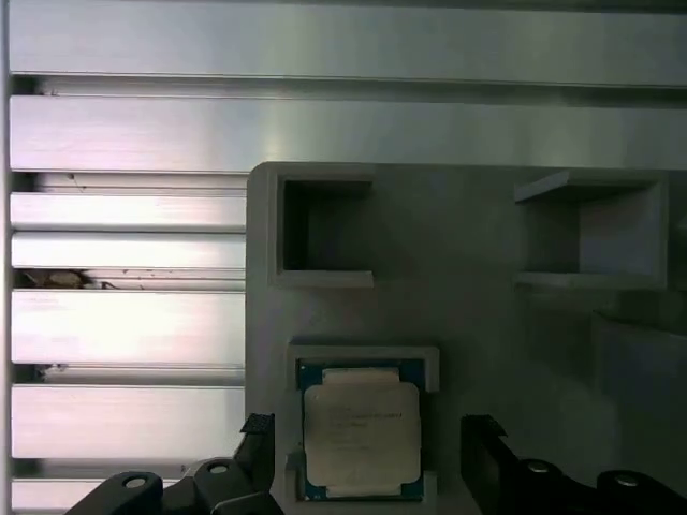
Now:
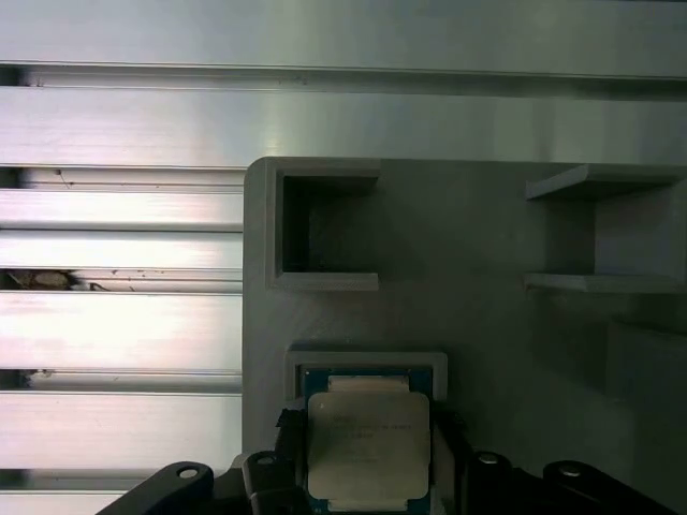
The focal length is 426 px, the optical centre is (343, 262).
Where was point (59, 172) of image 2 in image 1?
[72, 176]
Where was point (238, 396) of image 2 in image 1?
[241, 389]
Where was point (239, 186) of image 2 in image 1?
[243, 189]
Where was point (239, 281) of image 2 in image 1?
[243, 280]
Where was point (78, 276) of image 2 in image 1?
[91, 275]
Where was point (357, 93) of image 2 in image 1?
[354, 101]
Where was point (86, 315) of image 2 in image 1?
[97, 312]
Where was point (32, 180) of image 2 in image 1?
[47, 184]
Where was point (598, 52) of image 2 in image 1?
[583, 61]
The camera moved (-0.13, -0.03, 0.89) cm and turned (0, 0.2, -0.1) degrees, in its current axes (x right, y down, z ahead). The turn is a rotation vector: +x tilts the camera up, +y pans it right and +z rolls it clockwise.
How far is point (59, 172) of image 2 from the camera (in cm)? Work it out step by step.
Same point in image 1: (72, 176)
Lens distortion: small
With the camera's turn undone = (72, 176) rotated by (0, -0.2, 0.1) degrees = (70, 175)
Shift in x = 70 − 59 = 11 px
Pixels from centre = 70 − 343 = -273 px
Depth = (focal length × move right − pixels from centre × move ahead) ÷ shift = (426 × (-0.13) − (-273) × 0.89) ÷ 11 = (-55.38 − (-242.97)) ÷ 11 = 187.59 ÷ 11 = 17.1 cm
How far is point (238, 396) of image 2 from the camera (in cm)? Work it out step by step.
Same point in image 1: (241, 389)
Lens distortion: small
With the camera's turn undone = (241, 389) rotated by (0, -0.2, 0.1) degrees = (239, 389)
Shift in y = 389 − 396 = -7 px, too small to triangulate
Depth by eye ≈ 16.6 cm
